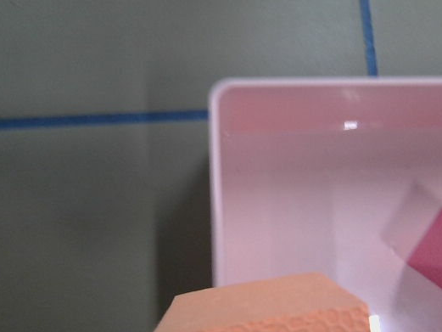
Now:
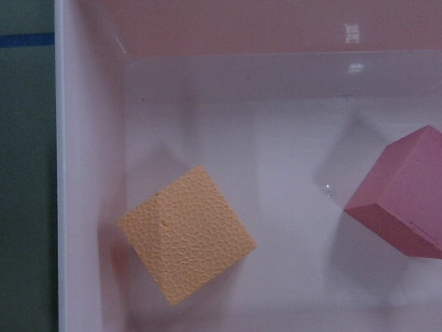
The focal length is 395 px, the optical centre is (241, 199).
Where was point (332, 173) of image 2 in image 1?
[396, 232]
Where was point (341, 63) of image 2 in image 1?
[402, 136]
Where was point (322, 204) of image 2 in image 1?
[388, 258]
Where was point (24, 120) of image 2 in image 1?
[137, 190]
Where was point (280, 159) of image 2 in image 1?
[353, 220]
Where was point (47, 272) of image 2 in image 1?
hidden
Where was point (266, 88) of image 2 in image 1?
[341, 159]
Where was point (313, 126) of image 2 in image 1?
[380, 192]
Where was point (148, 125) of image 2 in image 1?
[244, 192]
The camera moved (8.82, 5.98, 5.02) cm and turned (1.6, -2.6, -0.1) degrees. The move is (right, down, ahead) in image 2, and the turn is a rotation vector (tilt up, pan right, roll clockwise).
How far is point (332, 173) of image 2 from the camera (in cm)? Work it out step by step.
Same point in image 1: (396, 232)
Lens distortion: small
With the camera's turn undone = (396, 232) rotated by (-1.6, 2.6, 0.1) degrees = (417, 244)
Disparity in x = 417 - 332 = 85 px
Pixels from centre = 417 - 241 = 176 px
Depth = (focal length · move right - pixels from centre · move ahead) / disparity = (395 · 8.82 - 176 · 5.02) / 85 = (3483.9 - 883.52) / 85 = 2600.38 / 85 = 30.6 cm
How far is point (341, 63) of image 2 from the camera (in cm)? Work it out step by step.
Same point in image 1: (402, 136)
Lens distortion: small
With the camera's turn undone = (402, 136) rotated by (-1.6, 2.6, 0.1) degrees = (423, 146)
Disparity in y = 146 - 63 = 83 px
Pixels from centre = 146 - 199 = -53 px
Depth = (focal length · move down - pixels from centre · move ahead) / disparity = (395 · 5.98 - (-53) · 5.02) / 83 = (2362.1 - (-266.06)) / 83 = 2628.16 / 83 = 31.7 cm
